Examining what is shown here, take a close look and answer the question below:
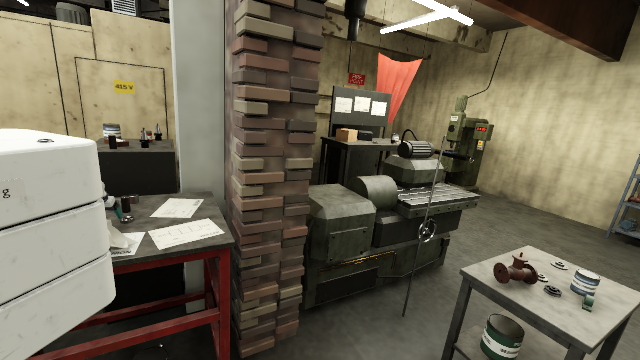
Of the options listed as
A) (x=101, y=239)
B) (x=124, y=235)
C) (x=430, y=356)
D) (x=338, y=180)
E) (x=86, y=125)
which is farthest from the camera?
(x=338, y=180)

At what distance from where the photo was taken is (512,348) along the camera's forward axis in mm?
1658

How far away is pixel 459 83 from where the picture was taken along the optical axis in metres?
7.149

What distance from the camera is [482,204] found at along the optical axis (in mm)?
5700

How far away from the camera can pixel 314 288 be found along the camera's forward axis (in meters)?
2.220

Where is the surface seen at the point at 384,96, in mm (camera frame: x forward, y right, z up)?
(4404, 1059, 1371)

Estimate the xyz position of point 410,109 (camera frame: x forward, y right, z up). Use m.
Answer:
(8.624, 2.909, 2.266)

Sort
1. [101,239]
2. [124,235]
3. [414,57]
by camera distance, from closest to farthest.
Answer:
[101,239], [124,235], [414,57]

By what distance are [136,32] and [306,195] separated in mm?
1968

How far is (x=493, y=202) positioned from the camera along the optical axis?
591.6 centimetres

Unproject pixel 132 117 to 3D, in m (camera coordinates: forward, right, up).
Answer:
(2.318, -1.620, 0.540)

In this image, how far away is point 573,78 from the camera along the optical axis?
515.5 cm

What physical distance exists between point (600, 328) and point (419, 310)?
1.298 meters

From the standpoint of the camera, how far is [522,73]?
5883 mm

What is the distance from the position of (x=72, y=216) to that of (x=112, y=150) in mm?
1712

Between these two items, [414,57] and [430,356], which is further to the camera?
[414,57]

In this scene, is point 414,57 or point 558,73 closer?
point 558,73

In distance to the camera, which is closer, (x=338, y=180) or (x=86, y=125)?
(x=86, y=125)

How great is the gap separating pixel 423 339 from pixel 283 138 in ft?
6.257

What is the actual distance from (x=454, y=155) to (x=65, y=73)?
6.280m

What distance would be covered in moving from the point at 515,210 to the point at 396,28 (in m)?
4.317

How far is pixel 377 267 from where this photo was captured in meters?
2.520

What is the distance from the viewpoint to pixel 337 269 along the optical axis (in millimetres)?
2288
